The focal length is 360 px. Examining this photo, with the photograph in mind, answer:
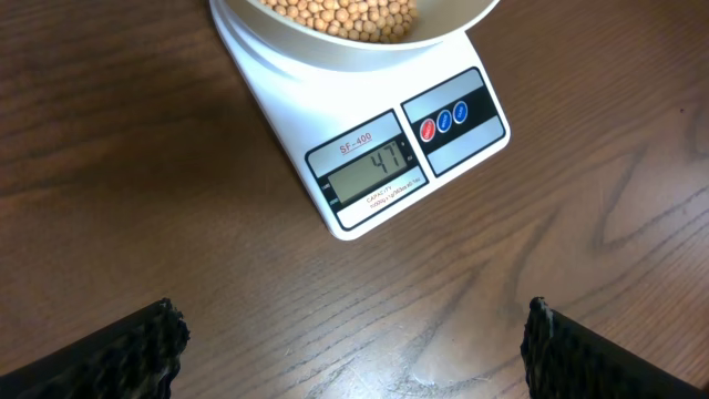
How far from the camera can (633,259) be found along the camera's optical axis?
0.294 metres

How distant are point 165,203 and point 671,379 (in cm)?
22.9

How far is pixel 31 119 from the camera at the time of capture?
20.2 centimetres

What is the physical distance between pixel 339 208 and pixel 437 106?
97mm

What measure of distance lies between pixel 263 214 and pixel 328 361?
4.00 inches

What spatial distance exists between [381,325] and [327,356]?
4.0cm

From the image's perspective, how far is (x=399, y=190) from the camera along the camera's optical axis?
0.235 meters

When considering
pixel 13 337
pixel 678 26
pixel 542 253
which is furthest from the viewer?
pixel 678 26

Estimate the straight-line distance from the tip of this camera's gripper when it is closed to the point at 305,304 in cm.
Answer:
13.9

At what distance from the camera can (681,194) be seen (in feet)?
1.032

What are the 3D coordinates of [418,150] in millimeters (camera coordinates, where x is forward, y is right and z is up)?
(239, 40, 33)

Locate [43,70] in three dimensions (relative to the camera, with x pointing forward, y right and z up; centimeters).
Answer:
(20.6, -18.1, 7.5)

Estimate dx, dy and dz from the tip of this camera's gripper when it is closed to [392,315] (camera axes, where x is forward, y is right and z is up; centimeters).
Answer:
(14.4, 2.4, -4.3)

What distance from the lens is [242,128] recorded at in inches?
9.03

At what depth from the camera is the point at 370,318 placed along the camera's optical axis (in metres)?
0.236

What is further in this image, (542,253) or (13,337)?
(542,253)

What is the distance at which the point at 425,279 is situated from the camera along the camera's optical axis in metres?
0.248

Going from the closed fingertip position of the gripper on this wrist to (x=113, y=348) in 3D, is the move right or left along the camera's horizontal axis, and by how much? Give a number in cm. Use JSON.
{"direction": "left", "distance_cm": 4.7}

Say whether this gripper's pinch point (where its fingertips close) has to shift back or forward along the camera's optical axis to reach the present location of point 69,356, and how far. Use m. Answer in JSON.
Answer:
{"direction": "back", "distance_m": 0.032}

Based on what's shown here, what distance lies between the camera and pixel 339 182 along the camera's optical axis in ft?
0.729

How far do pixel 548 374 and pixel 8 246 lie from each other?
0.847ft

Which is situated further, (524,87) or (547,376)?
(524,87)

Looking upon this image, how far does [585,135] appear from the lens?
297mm

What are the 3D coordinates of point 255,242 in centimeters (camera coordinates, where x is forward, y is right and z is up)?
(22.4, -6.3, -2.6)

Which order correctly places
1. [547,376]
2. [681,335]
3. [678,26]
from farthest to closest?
[678,26]
[681,335]
[547,376]

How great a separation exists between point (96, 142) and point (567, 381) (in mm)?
249
